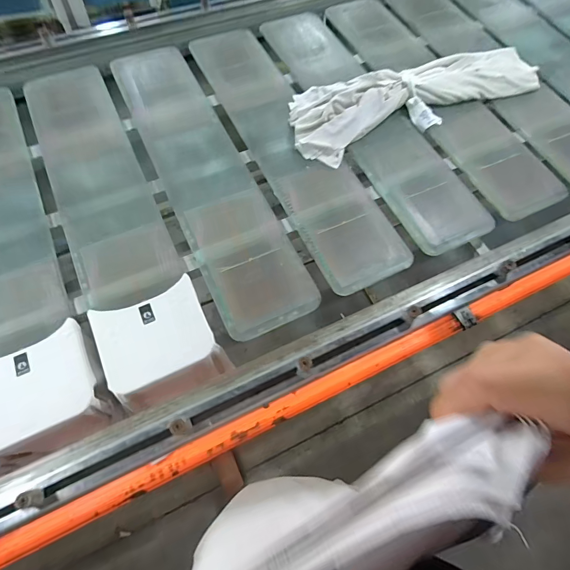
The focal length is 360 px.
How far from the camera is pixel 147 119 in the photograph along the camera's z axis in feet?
3.053

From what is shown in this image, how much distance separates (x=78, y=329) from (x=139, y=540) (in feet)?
3.125

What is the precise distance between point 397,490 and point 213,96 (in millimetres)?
1047

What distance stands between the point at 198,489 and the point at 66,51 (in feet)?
4.717

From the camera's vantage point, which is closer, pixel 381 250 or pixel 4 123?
pixel 381 250

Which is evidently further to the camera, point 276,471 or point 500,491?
point 276,471

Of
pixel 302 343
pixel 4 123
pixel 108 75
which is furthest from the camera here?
pixel 108 75

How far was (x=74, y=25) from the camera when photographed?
5.011 feet

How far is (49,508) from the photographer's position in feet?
1.796

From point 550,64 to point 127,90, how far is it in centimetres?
125.4

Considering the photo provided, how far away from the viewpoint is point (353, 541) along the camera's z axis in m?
0.149

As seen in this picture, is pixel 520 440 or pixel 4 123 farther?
pixel 4 123

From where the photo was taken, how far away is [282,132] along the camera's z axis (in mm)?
919

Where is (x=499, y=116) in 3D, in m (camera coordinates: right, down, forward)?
(0.613, -0.481, 1.027)

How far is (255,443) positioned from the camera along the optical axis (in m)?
1.316

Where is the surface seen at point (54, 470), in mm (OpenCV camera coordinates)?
(-369, 296, 577)

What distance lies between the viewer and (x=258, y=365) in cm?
68.4

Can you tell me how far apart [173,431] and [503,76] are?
4.069ft

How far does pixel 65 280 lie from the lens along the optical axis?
2.389 ft

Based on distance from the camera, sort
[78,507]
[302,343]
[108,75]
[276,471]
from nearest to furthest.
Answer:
[302,343] < [78,507] < [108,75] < [276,471]

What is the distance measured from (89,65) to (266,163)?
1.979ft

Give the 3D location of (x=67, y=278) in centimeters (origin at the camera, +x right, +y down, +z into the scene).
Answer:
(-44.2, -1.2, 73.1)

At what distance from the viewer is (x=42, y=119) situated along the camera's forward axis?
91.4 centimetres
